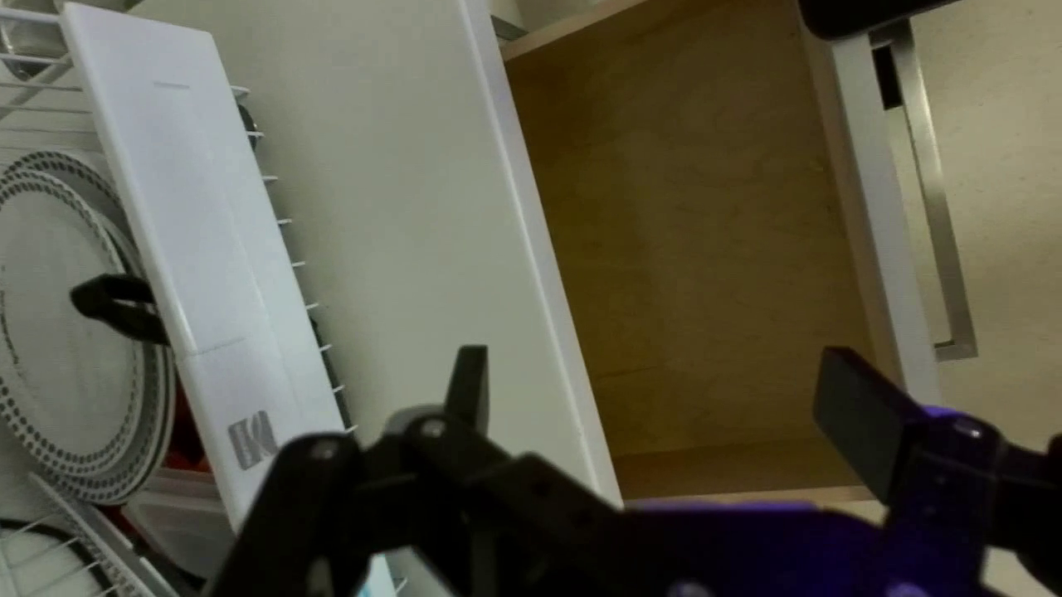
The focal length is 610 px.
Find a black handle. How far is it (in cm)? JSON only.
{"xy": [120, 308], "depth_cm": 39.4}
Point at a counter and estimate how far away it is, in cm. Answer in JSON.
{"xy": [399, 182], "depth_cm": 45.1}
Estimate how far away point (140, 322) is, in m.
0.395
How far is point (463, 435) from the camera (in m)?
0.114
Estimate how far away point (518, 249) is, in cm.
42.5
